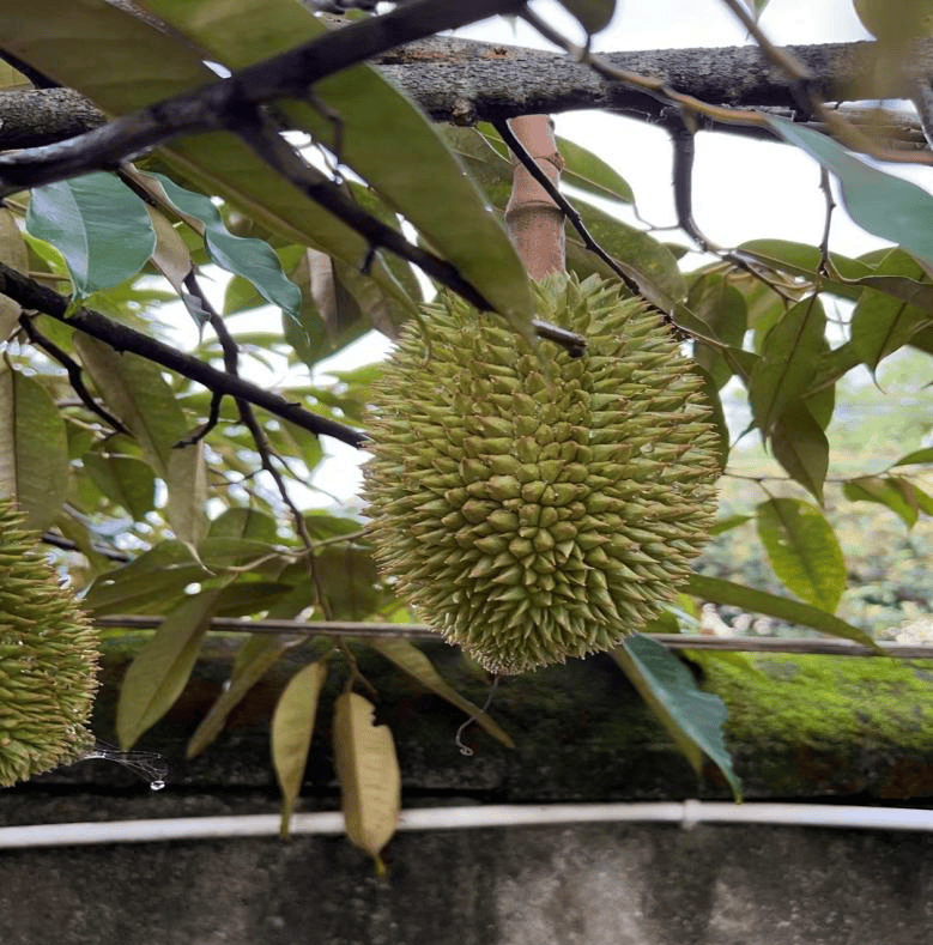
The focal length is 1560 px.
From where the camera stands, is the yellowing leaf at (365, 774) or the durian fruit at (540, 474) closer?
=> durian fruit
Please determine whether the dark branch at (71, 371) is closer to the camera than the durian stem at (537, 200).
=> no
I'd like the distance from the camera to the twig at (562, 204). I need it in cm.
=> 84.0
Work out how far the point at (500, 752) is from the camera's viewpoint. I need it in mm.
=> 1158
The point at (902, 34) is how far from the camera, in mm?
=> 697
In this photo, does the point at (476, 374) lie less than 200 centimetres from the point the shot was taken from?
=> yes
